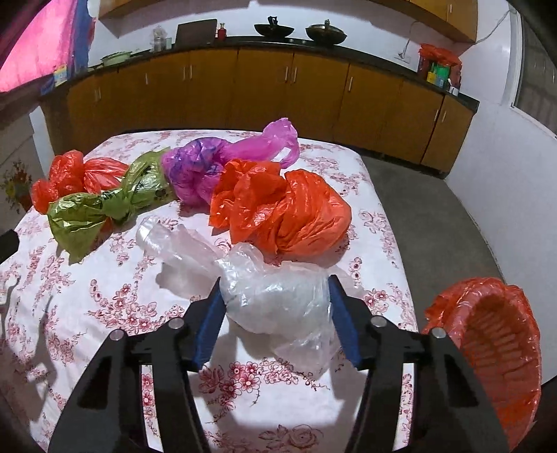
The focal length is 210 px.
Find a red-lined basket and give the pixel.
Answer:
(501, 335)

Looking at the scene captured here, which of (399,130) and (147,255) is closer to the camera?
(147,255)

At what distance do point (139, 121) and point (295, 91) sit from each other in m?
1.351

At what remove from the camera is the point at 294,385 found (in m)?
0.102

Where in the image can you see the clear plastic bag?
(278,299)

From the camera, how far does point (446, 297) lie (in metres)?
0.160

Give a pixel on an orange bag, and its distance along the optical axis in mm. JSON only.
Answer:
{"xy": [278, 209], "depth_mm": 147}

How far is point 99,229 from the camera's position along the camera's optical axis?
0.499 feet

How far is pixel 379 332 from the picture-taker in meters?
0.066

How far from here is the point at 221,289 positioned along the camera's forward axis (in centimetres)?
10.1

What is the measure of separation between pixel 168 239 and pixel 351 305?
10.9 cm

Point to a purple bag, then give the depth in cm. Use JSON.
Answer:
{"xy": [209, 163], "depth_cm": 18.0}

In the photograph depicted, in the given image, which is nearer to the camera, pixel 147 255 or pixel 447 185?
pixel 147 255

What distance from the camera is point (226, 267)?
10.9 cm

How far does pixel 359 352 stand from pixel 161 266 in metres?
0.152

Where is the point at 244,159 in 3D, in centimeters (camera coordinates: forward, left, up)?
(18.7, 3.1, 6.2)

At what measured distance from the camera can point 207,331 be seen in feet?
0.245

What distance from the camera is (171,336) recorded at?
0.211 ft

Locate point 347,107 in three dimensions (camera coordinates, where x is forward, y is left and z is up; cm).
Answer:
(128.6, -48.9, 83.7)

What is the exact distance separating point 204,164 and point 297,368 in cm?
17.4

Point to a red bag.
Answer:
[69, 174]

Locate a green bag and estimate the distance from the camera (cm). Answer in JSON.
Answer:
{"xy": [104, 205], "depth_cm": 14.8}

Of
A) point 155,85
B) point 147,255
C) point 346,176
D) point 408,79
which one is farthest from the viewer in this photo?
point 155,85
